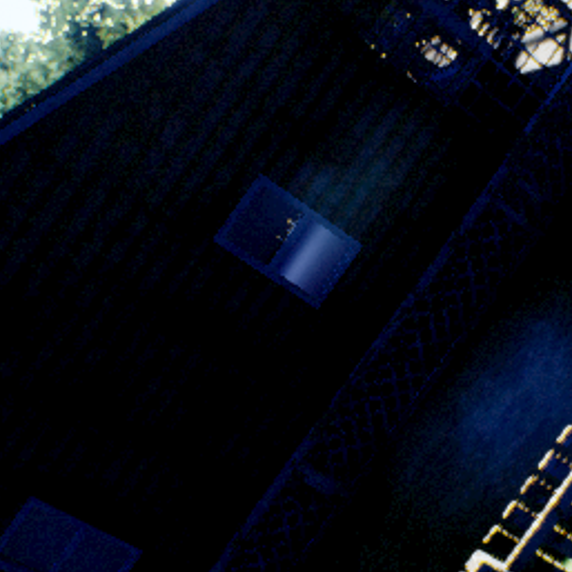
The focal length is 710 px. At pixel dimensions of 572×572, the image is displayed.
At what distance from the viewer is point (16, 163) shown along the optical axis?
357 inches

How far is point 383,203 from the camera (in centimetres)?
922

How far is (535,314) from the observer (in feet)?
27.0

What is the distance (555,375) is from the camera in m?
7.07

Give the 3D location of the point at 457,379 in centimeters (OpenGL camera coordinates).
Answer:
(231, -123, -918)

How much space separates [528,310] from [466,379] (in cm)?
123

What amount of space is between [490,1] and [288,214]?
13040mm

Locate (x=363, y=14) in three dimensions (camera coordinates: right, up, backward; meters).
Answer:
(0.97, 3.18, -8.30)

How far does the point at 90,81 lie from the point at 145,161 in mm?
1112

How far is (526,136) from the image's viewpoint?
353 inches

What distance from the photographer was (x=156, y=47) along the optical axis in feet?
28.9

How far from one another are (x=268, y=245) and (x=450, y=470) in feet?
72.1

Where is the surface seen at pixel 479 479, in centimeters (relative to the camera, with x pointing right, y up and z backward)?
(207, -204, -725)

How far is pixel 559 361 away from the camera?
23.4 feet

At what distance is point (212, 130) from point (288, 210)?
797 inches

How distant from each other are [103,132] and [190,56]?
136 centimetres

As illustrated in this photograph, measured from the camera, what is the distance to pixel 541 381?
7.23 m

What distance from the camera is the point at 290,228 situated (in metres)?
28.9
